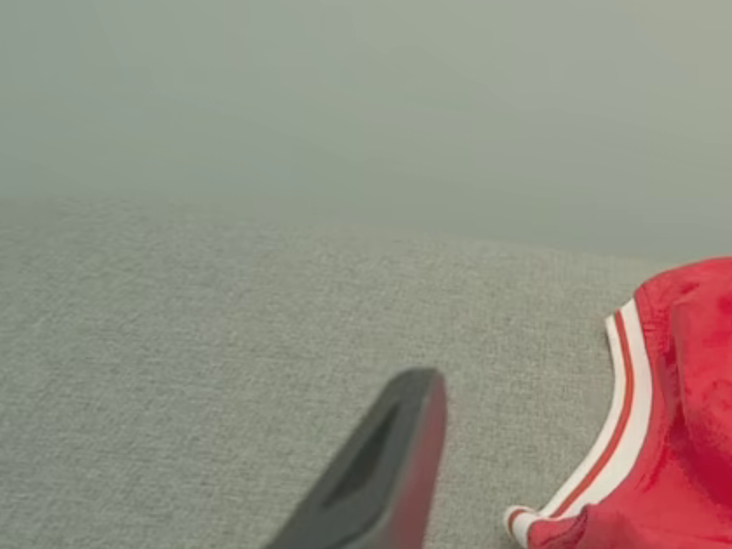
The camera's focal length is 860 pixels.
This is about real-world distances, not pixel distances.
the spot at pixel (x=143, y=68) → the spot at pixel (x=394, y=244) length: 41.1 cm
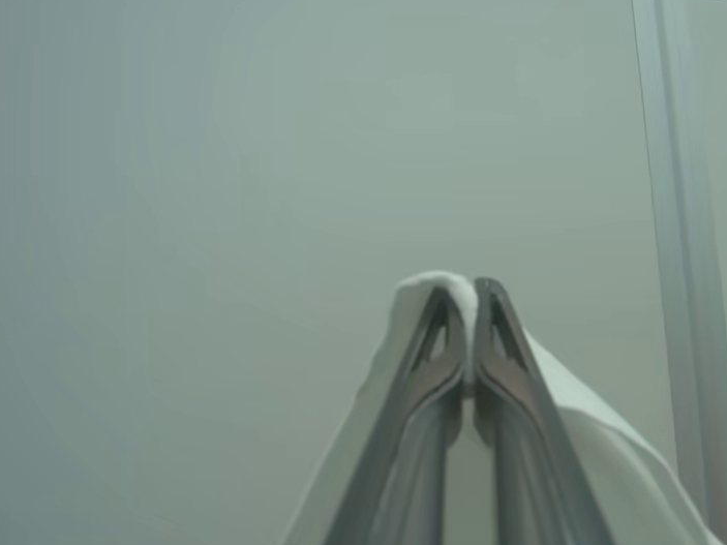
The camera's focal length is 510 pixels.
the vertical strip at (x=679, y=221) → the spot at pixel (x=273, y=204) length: 38.7 cm
